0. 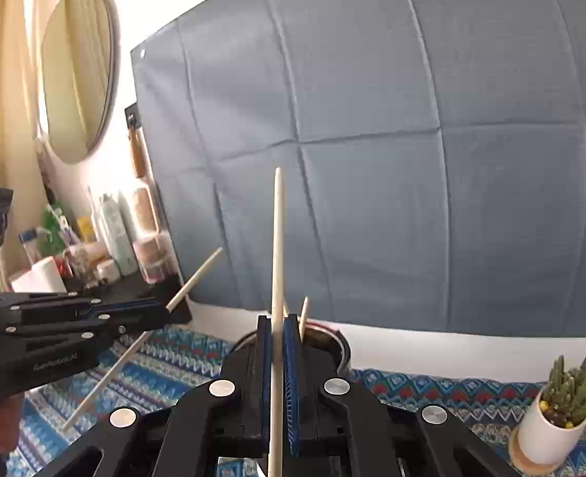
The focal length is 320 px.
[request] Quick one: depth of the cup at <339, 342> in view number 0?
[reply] 263 mm
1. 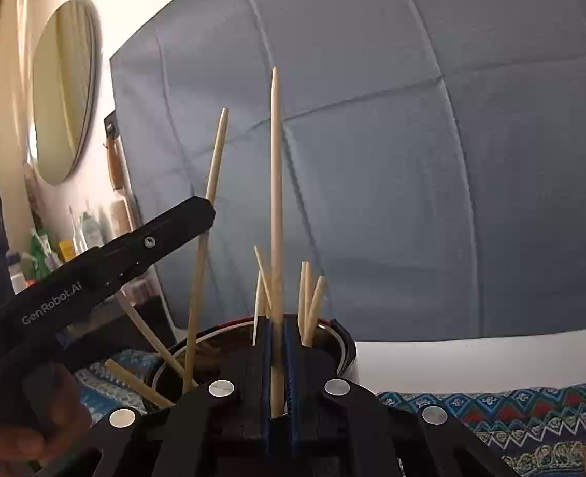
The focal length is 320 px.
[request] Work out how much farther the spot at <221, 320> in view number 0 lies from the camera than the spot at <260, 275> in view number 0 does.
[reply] 111 mm
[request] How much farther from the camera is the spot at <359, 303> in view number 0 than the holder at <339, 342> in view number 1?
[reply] 366 mm
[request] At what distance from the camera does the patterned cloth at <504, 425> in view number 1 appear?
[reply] 206 mm
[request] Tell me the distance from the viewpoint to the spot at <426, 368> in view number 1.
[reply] 362 mm
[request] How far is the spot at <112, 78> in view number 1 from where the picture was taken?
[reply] 555 mm
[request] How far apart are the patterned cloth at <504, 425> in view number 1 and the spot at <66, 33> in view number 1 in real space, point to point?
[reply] 1195 mm
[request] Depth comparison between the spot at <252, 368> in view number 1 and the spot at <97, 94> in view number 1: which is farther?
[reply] The spot at <97, 94> in view number 1
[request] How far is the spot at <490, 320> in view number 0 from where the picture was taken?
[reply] 408 mm
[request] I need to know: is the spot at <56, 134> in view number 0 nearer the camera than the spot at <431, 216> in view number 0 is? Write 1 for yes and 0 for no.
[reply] 0
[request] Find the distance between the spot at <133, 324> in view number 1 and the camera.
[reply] 581 mm
